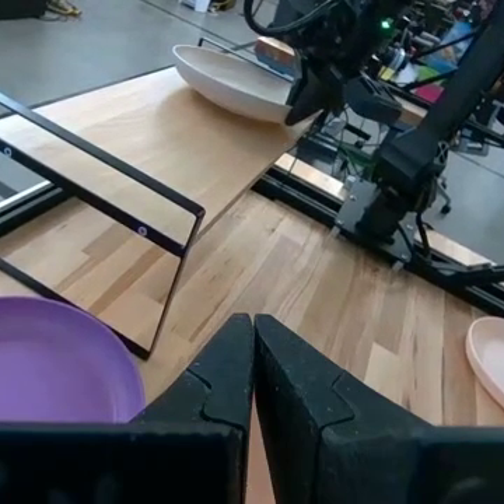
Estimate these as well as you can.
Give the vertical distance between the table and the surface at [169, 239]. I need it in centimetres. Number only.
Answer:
14.5
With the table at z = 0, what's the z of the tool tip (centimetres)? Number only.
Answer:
27.1
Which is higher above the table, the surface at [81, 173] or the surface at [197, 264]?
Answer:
surface at [81, 173]
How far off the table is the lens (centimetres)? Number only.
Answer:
34.8
